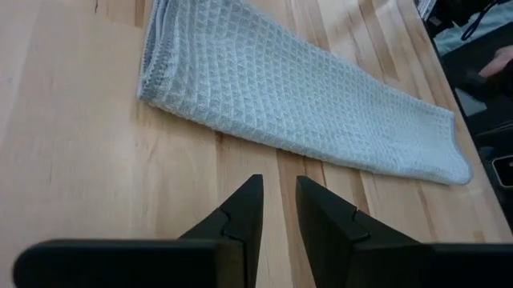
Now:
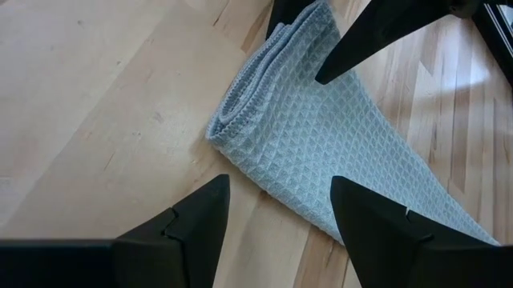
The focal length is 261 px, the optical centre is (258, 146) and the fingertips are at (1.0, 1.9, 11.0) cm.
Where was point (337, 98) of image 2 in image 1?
[246, 33]
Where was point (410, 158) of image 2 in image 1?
[338, 64]
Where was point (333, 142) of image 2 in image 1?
[261, 71]
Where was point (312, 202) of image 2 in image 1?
[263, 125]
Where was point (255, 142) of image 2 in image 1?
[184, 83]
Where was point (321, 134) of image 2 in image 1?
[247, 68]
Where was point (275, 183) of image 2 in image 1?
[222, 117]
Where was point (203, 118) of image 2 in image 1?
[131, 91]
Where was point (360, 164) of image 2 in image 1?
[295, 84]
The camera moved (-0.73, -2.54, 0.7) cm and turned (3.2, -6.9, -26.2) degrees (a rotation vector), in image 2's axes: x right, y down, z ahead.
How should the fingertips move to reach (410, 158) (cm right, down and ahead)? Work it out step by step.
In image 1: (338, 64)
Lens distortion: small
Without the rotation = (338, 64) rotated by (-3.2, 6.9, 26.2) degrees = (398, 128)
Parallax in y = 128 − 158 = -30 px
Pixels from centre = 128 − 146 = -18 px
Depth = (focal length × move down − pixels from centre × move ahead) ÷ parallax = (261 × (-2.54) − (-18) × 0.7) ÷ (-30) = (-662.94 − (-12.6)) ÷ (-30) = -650.34 ÷ (-30) = 21.7 cm
Right of the camera ≈ 12.8 cm
Down from the camera ≈ 1.0 cm
From the fingertips = (right, down, depth) − fingertips = (12.8, 1.0, 21.7) − (1.0, 1.9, 11.0) = (11.8, -0.9, 10.7) cm
Would closing now pinch that exact spot? no
